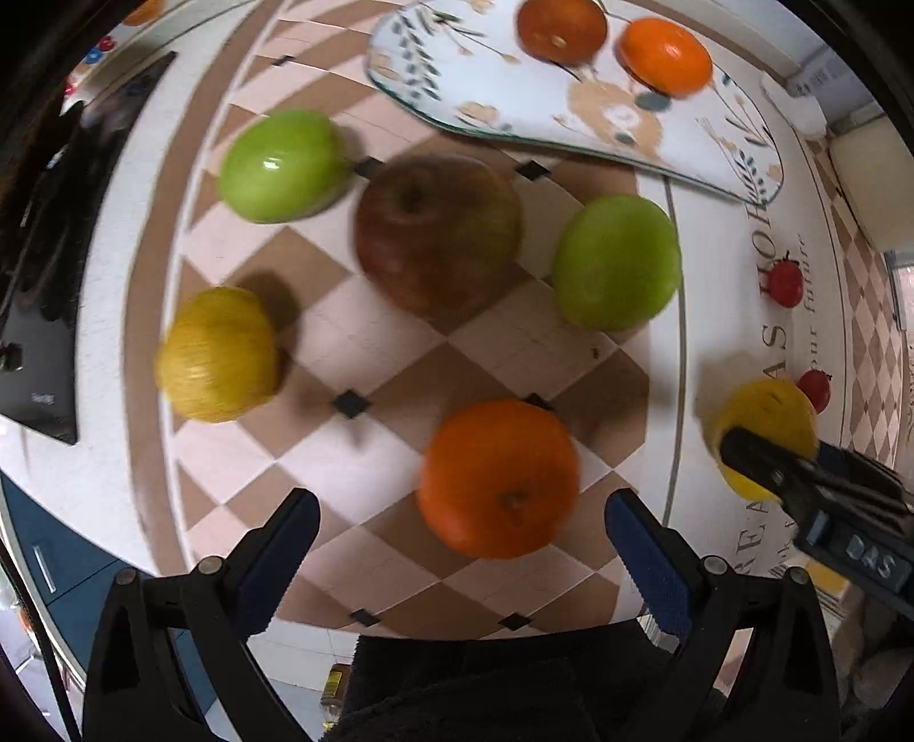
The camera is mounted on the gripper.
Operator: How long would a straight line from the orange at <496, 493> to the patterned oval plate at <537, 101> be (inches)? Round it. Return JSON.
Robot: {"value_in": 8}
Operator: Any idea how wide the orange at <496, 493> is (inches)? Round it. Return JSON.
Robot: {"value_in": 2}
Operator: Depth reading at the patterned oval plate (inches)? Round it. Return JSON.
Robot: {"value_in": 6}
